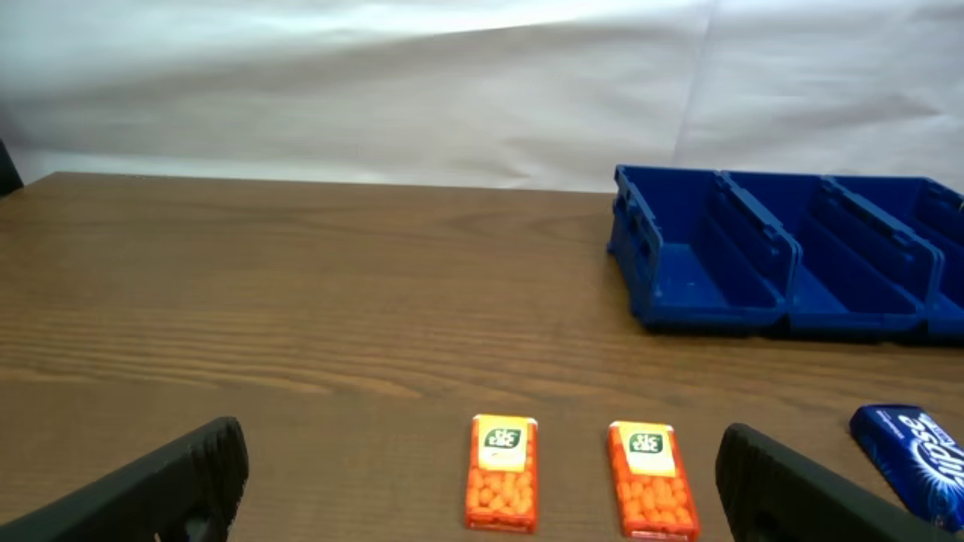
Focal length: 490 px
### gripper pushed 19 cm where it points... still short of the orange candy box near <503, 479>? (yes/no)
No

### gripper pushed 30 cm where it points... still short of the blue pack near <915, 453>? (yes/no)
No

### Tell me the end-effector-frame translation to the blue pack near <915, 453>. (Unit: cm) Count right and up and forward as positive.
(23.1, -13.0, 13.4)

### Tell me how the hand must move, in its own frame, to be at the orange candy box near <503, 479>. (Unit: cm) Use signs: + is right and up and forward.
(1.0, -13.9, 11.2)

